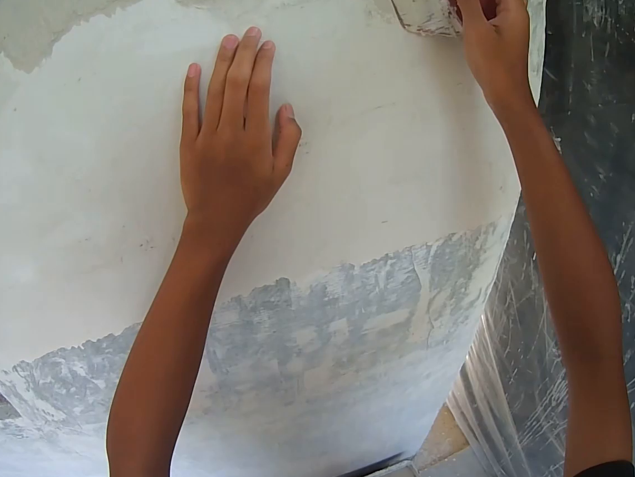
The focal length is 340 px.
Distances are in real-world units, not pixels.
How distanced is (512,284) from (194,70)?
67.9cm

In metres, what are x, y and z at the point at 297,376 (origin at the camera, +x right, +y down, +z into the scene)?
(-0.032, 0.214, 0.499)

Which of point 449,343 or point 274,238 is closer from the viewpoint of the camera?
point 274,238

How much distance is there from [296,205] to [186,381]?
205 mm

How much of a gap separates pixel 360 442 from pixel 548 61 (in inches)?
34.33

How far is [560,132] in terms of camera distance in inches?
15.20

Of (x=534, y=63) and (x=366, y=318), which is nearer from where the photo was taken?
(x=534, y=63)

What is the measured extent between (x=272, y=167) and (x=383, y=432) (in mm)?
737

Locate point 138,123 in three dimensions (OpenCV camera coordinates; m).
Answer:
(-0.153, -0.098, 0.251)

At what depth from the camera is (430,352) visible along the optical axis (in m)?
0.586

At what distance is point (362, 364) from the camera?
531mm

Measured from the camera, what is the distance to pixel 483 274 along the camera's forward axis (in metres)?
0.511

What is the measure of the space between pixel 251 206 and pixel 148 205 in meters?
0.100

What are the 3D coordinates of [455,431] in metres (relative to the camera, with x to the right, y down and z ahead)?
(0.670, 0.948, 1.390)

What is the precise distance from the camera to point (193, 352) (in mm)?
290

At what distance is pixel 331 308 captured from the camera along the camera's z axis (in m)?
0.441

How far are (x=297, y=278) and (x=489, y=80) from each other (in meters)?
0.293

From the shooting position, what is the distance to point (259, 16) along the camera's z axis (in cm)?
23.9

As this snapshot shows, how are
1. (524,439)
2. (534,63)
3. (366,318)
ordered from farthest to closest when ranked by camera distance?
(524,439) → (366,318) → (534,63)

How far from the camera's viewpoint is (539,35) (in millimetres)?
305

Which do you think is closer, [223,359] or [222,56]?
[222,56]

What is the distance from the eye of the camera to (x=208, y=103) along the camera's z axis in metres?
0.249

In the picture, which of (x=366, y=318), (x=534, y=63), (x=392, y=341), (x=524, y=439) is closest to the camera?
(x=534, y=63)
